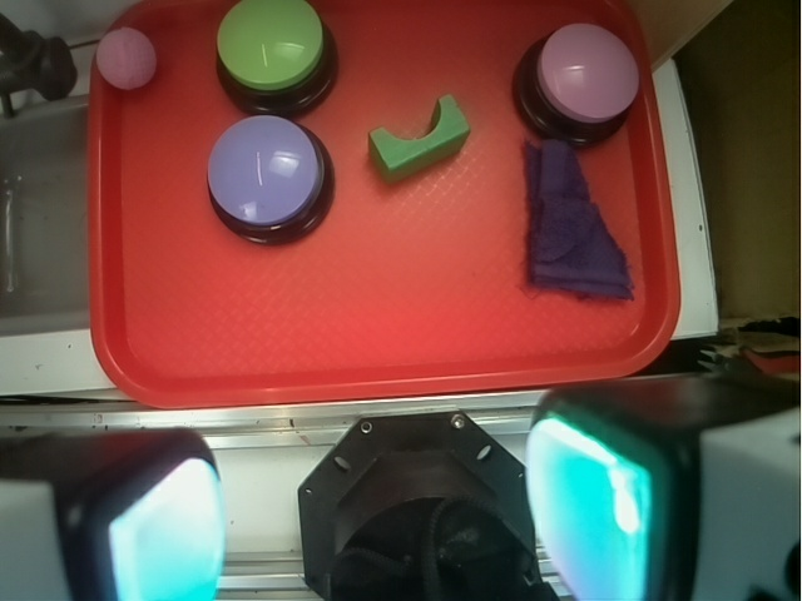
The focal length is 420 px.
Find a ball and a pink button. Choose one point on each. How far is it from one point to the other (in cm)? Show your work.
Ball: pixel (127, 59), depth: about 27.2 cm
Pink button: pixel (585, 78), depth: about 28.8 cm
Difference across the image: about 32.8 cm
Depth difference = 28.8 - 27.2 = 1.6 cm
Total distance = sqrt(difference across the image^2 + depth difference^2) = sqrt(32.8^2 + 1.6^2) = 32.8 cm
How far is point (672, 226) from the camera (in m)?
0.306
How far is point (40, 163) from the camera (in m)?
0.315
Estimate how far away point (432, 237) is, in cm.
31.0
